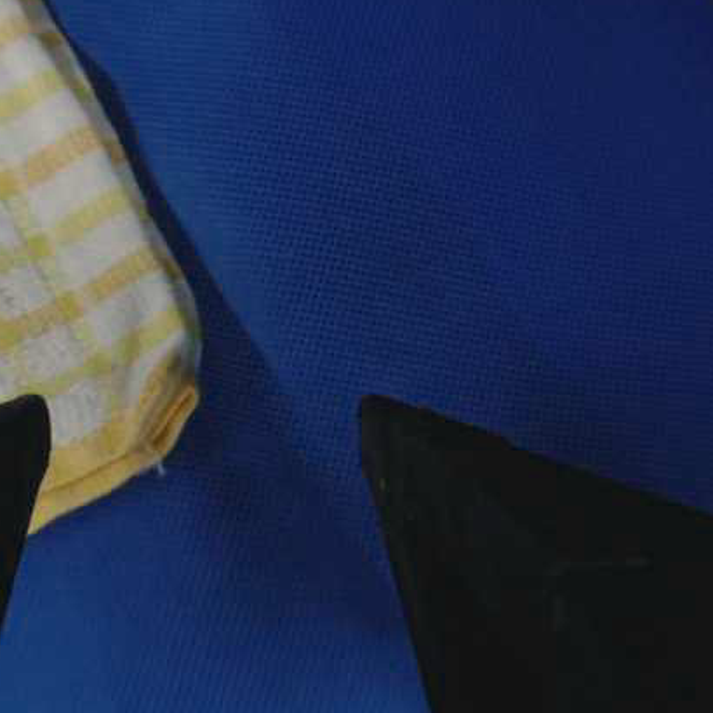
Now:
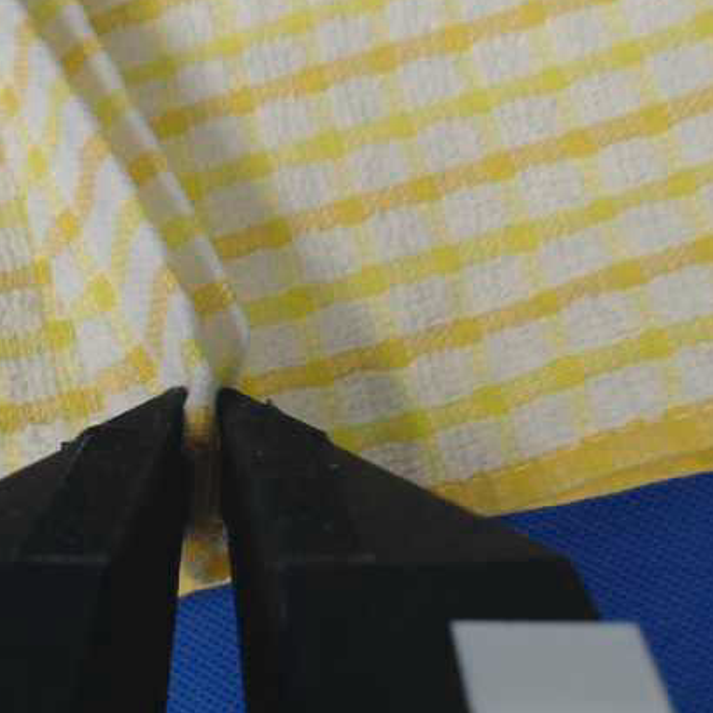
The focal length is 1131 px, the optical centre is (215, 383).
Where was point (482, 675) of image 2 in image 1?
moved
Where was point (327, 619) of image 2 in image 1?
on the gripper
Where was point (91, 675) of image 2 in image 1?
on the gripper
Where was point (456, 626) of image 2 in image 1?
on the gripper
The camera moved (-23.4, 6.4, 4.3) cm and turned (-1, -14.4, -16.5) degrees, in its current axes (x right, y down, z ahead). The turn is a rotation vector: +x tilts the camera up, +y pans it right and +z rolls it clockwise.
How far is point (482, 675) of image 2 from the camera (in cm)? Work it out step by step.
Same point in image 1: it moved, so can't triangulate
Estimated depth ≈ 7.7 cm
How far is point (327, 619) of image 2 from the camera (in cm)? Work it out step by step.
Same point in image 1: it moves with the camera, so can't triangulate
Estimated depth ≈ 8.1 cm
